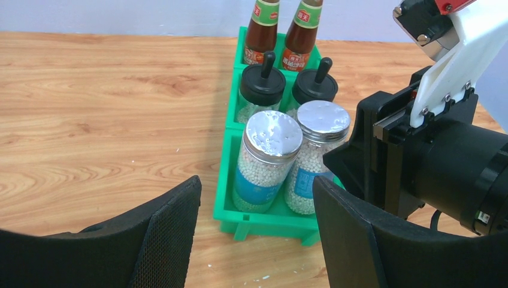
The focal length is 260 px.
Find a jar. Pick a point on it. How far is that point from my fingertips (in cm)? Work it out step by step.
Where the fingertips would meet: at (257, 179), depth ≈ 14.9 cm
Jar: at (272, 137), depth ≈ 24.2 cm
Forward = object depth - fingertip depth = 24.2 - 14.9 = 9.3 cm
Right of the fingertips ≈ 1.4 cm
Down from the fingertips ≈ -2.7 cm
Straight-line distance = √(forward² + right² + down²) = √(9.3² + 1.4² + (-2.7)²) = 9.8 cm
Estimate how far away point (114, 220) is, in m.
0.082
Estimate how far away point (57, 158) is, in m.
0.356
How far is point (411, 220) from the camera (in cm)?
39.2
